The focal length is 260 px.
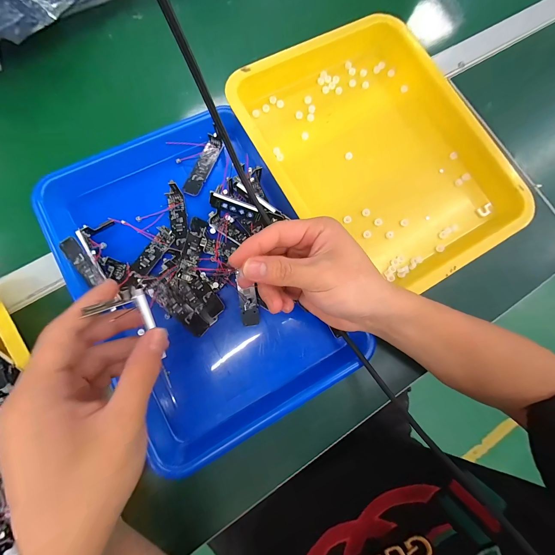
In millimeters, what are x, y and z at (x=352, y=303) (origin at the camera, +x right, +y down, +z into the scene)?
(53, 19, 185)

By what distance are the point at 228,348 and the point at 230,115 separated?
26.4 centimetres

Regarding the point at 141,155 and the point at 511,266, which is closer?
the point at 141,155

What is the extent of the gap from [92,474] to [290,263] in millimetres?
156

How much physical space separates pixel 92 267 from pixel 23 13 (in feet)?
1.117

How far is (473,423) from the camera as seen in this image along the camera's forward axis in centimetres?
48.4

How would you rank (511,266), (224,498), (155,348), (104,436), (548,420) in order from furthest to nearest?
1. (511,266)
2. (224,498)
3. (548,420)
4. (155,348)
5. (104,436)

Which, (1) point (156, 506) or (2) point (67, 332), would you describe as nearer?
(2) point (67, 332)

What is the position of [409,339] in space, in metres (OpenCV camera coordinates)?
(0.116, 0.054, 0.227)

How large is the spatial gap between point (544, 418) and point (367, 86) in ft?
1.391

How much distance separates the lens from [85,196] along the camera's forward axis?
299mm

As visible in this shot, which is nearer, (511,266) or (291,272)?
(291,272)

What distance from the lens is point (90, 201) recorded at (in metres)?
0.302

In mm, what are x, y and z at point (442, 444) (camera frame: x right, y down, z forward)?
(327, 331, 514)

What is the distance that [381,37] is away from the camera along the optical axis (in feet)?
1.121

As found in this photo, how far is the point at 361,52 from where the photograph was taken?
0.350 metres

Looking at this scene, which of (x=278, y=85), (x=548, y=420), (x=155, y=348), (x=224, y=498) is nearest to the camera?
(x=155, y=348)

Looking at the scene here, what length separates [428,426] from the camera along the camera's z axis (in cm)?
53.1

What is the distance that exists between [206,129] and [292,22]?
0.452 metres

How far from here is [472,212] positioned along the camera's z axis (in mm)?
331

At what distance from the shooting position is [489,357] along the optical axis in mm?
228

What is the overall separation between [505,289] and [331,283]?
530 millimetres

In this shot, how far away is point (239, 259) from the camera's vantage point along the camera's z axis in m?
0.182
